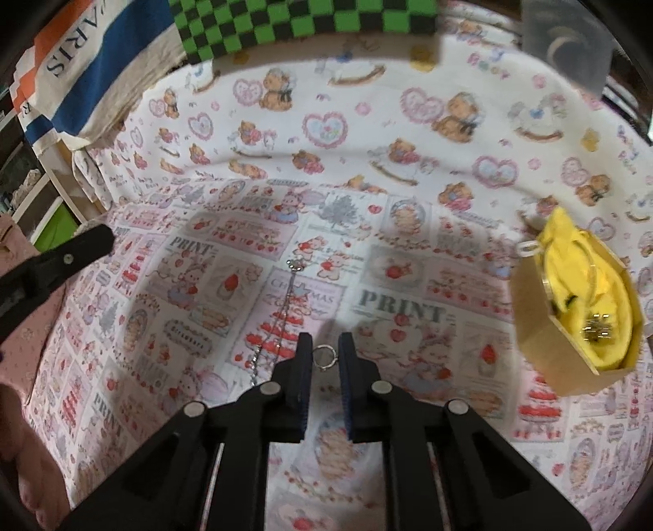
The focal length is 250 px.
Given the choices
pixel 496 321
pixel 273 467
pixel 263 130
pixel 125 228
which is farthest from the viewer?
pixel 125 228

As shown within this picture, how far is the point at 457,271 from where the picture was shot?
157mm

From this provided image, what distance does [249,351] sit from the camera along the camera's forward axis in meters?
0.143

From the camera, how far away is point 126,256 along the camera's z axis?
213 mm

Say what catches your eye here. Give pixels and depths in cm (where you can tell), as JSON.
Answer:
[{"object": "little cardboard box", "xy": [543, 351]}, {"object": "thin silver chain", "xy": [282, 315]}, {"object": "patterned cloth", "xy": [408, 302], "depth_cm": 14.8}]

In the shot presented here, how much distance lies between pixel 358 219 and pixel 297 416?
0.155 meters

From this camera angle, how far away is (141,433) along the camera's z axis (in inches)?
4.35

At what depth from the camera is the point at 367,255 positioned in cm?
17.2

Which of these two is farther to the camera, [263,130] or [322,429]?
[263,130]

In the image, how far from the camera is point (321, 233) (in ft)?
0.613

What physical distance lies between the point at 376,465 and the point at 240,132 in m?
0.265

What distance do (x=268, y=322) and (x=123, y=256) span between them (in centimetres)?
21.1

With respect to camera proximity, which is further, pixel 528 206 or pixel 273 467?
pixel 528 206

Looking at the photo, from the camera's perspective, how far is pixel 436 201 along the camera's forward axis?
0.189 m

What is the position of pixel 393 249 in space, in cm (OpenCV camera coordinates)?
(4.8, -1.9, 17.2)

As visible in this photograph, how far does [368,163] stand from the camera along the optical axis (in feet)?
0.605

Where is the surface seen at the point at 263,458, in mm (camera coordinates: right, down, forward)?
(-16, 46, 49)

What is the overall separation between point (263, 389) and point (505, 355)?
0.454 ft
